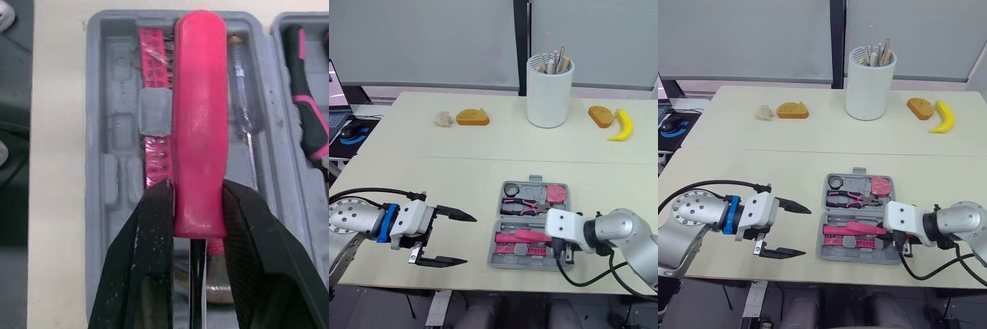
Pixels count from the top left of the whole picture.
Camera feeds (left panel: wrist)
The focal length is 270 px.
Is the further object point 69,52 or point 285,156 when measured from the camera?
point 69,52

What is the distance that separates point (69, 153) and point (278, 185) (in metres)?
0.130

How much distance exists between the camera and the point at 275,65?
178mm

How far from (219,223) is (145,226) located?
30mm

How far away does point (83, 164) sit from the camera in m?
0.171

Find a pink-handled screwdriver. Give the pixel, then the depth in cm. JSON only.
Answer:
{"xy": [199, 102], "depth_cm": 9.4}

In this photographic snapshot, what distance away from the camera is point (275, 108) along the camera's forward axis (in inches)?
6.57

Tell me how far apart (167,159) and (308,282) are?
11.1 centimetres

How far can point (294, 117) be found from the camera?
0.558 ft

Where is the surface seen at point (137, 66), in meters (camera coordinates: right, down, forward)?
(-0.018, -0.066, 0.181)

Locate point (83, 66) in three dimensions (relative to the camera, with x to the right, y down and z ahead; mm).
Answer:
(-56, -67, 188)

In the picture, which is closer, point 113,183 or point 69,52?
point 113,183

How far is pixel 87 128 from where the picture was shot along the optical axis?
161mm

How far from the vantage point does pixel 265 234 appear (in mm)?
64

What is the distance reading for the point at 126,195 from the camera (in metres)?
0.158

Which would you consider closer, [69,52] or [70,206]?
[70,206]

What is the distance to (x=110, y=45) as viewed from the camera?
0.184m

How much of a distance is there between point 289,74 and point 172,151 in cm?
13.0
